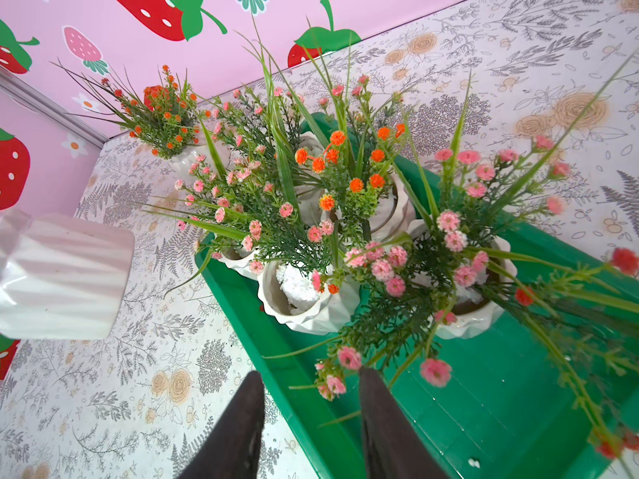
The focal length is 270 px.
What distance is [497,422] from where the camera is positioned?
0.754 ft

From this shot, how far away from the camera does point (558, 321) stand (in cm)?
14.5

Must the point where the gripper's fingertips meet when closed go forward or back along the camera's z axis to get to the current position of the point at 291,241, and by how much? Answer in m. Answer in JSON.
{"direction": "forward", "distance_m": 0.111}

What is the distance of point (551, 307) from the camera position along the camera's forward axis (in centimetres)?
15.4

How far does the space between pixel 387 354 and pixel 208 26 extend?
0.60 metres

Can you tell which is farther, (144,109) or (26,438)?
(26,438)

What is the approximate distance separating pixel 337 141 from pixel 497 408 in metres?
0.24

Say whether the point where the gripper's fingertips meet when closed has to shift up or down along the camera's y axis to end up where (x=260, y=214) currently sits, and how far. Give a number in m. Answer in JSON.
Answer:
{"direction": "up", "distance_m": 0.068}

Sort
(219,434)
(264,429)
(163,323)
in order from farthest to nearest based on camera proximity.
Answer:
(163,323)
(264,429)
(219,434)

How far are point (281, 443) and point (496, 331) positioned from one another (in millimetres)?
241

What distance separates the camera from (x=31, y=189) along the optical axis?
0.65 m

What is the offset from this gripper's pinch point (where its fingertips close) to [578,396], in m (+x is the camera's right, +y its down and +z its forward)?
(0.128, 0.022, 0.040)

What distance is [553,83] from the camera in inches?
12.17

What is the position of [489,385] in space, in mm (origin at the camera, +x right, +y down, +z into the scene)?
(146, 117, 240)

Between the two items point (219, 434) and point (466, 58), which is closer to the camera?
point (219, 434)

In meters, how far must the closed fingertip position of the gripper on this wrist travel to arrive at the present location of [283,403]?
0.17

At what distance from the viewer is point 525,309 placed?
157 mm

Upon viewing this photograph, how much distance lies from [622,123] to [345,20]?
1.320ft

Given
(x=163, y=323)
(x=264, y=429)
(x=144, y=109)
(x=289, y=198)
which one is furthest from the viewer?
(x=163, y=323)

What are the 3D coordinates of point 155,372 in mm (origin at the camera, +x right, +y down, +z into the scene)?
(-244, 183, 390)

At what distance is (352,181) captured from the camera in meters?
0.17

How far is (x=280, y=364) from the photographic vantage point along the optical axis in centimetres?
27.7

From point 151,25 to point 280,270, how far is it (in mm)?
541

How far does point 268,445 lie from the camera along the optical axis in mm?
294

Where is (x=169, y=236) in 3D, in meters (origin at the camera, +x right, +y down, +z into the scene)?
(-0.280, -0.007, 0.487)

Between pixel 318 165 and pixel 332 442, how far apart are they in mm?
219

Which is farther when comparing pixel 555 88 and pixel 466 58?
pixel 466 58
